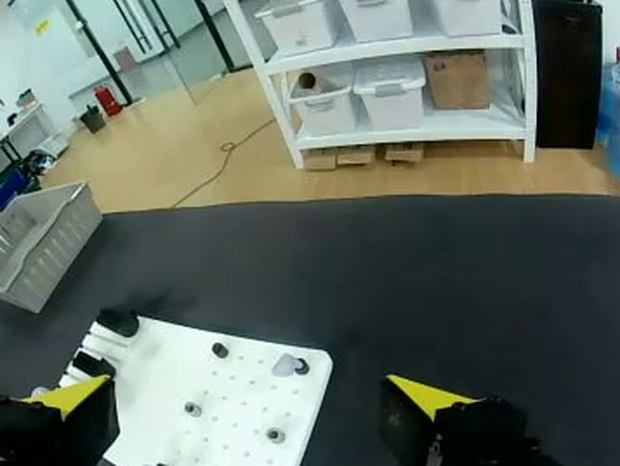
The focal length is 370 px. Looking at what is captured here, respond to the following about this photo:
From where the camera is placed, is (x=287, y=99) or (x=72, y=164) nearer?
(x=287, y=99)

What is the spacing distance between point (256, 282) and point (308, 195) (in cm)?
133.7

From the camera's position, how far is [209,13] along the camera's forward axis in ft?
9.726

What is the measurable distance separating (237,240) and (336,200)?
0.124 m

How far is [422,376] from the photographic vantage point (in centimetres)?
25.3

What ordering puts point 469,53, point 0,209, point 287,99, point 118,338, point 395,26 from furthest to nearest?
point 0,209 → point 287,99 → point 469,53 → point 395,26 → point 118,338

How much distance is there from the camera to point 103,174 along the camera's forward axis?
2677 mm

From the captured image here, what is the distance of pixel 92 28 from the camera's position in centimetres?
316.4

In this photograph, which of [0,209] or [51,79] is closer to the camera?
[0,209]

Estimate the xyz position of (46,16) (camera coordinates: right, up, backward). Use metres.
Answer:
(-3.000, 2.689, -2.961)

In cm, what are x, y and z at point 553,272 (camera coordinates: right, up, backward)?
(22.1, -3.1, -27.7)

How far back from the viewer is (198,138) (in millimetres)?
2515

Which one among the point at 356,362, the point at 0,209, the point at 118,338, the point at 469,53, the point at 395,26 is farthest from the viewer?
the point at 0,209

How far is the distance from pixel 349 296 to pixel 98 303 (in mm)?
331

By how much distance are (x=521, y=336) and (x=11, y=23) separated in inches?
209.59

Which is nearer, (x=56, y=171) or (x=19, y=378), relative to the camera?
(x=19, y=378)

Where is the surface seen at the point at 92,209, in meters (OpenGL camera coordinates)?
(-0.370, 0.045, -0.553)

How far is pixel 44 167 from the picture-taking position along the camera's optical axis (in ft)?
10.910

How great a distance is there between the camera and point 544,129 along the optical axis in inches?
54.04

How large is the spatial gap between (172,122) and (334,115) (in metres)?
1.886

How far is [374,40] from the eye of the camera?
128.8 cm

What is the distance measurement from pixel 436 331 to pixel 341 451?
0.119m

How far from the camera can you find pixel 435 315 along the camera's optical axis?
288 millimetres
